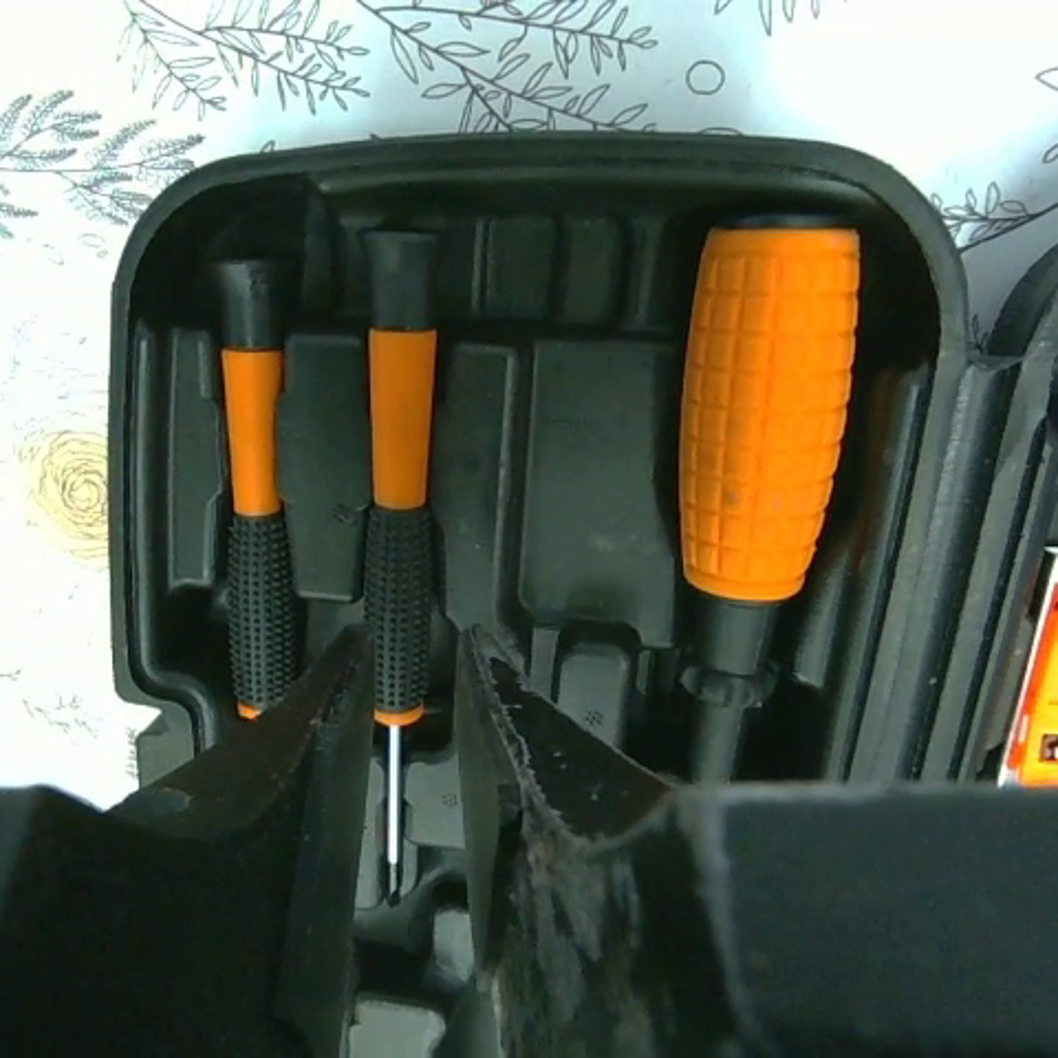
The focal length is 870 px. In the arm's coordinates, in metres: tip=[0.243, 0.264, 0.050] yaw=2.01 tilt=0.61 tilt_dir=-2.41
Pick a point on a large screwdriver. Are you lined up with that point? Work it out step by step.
Large screwdriver: pixel (770, 358)
Going straight down, the gripper lands at: (434, 606)
Gap right in the image ~ 0.055 m
Gap up in the image ~ 0.049 m
Image right, in the arm's axes = (cos(yaw), sin(yaw)) = (cos(2.01), sin(2.01)) = (-0.425, 0.905)
Image up, in the arm's axes = (-sin(yaw), cos(yaw)) = (-0.905, -0.425)
Move = gap right * image right + gap up * image up = 0.055 * (-0.425, 0.905) + 0.049 * (-0.905, -0.425) = (-0.068, 0.029) m
Target = tip + move = (0.243, 0.264) + (-0.068, 0.029) = (0.175, 0.293) m
Length of the move = sqrt((-0.068)**2 + 0.029**2) = 0.074 m
Lined up (within 0.02 m)? 0.074 >= 0.02, so no
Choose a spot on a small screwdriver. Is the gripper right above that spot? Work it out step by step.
Small screwdriver: pixel (250, 285)
Going straight down, the gripper lands at: (434, 606)
Gap right in the image ~ -0.034 m
Gap up in the image ~ 0.060 m
Image right, in the arm's axes = (cos(yaw), sin(yaw)) = (cos(2.01), sin(2.01)) = (-0.425, 0.905)
Image up, in the arm's axes = (-sin(yaw), cos(yaw)) = (-0.905, -0.425)
Move = gap right * image right + gap up * image up = -0.034 * (-0.425, 0.905) + 0.060 * (-0.905, -0.425) = (-0.040, -0.056) m
Target = tip + move = (0.243, 0.264) + (-0.040, -0.056) = (0.203, 0.208) m
Length of the move = sqrt((-0.040)**2 + (-0.056)**2) = 0.069 m
Lined up (within 0.02 m)? 0.069 >= 0.02, so no
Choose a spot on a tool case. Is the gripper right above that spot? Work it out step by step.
Tool case: pixel (975, 450)
Going straight down, the gripper lands at: (434, 606)
Gap right in the image ~ 0.089 m
Gap up in the image ~ 0.034 m
Image right, in the arm's axes = (cos(yaw), sin(yaw)) = (cos(2.01), sin(2.01)) = (-0.425, 0.905)
Image up, in the arm's axes = (-sin(yaw), cos(yaw)) = (-0.905, -0.425)
Move = gap right * image right + gap up * image up = 0.089 * (-0.425, 0.905) + 0.034 * (-0.905, -0.425) = (-0.069, 0.066) m
Target = tip + move = (0.243, 0.264) + (-0.069, 0.066) = (0.174, 0.330) m
Length of the move = sqrt((-0.069)**2 + 0.066**2) = 0.095 m
Lined up (within 0.02 m)? 0.095 >= 0.02, so no
